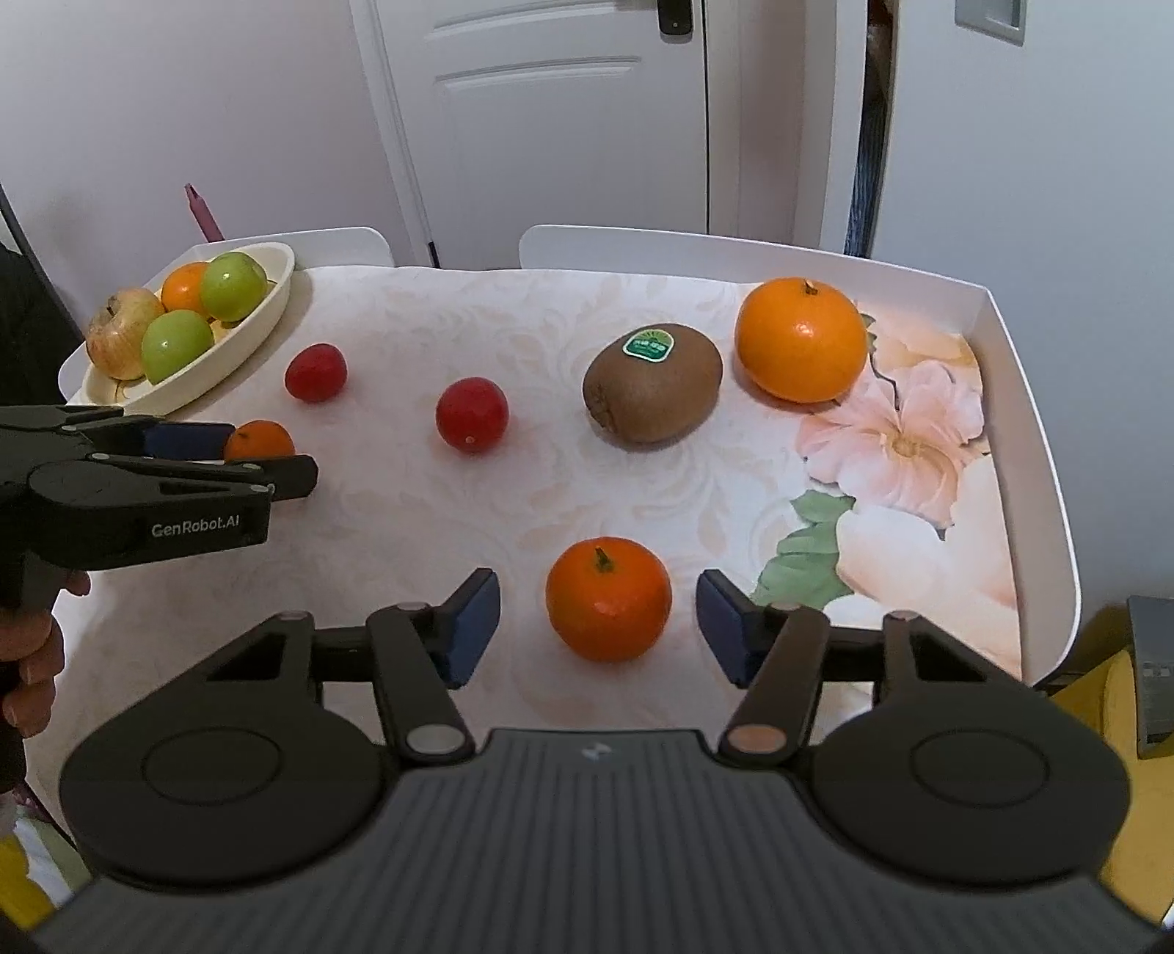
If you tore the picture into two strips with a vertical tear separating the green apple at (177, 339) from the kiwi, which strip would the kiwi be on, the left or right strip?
right

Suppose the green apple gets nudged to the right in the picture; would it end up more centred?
yes

